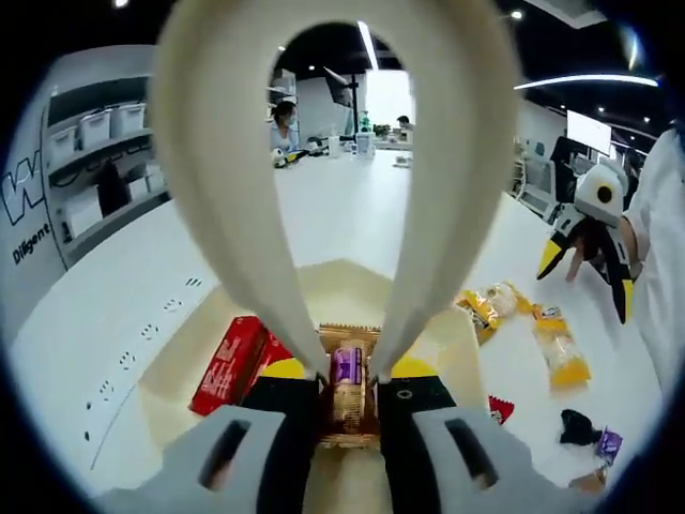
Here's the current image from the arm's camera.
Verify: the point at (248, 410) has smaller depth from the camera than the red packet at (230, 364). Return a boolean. true
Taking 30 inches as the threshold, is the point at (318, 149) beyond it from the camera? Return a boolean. true
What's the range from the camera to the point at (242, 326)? About 14.3 centimeters from the camera.
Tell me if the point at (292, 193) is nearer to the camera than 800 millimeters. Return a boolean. true
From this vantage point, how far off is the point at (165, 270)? The depth is 24.0 centimeters.
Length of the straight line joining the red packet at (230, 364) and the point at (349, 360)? The distance is about 7.4 centimeters.
